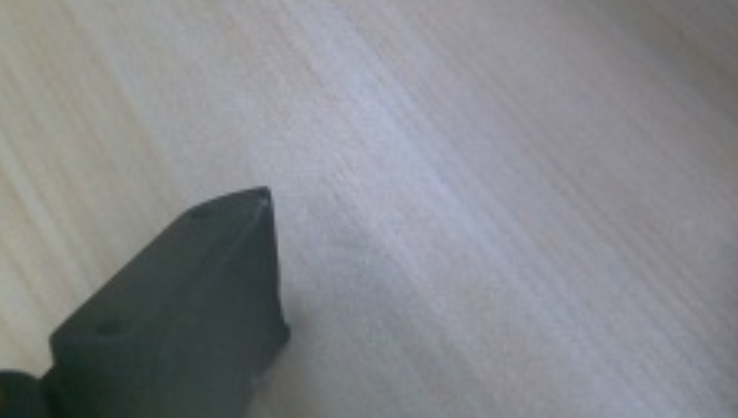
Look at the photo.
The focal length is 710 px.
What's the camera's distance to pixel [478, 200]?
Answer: Somewhere near 11.4 cm.
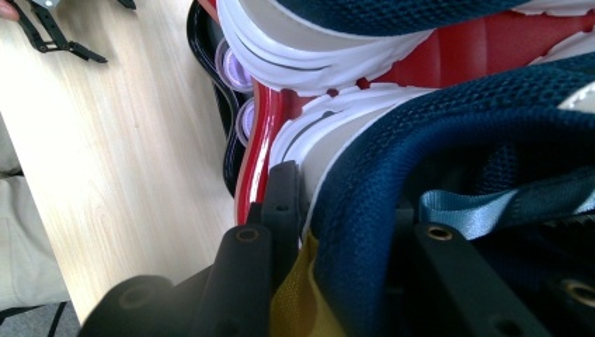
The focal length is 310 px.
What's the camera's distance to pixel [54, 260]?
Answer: Somewhere near 48.5 cm.
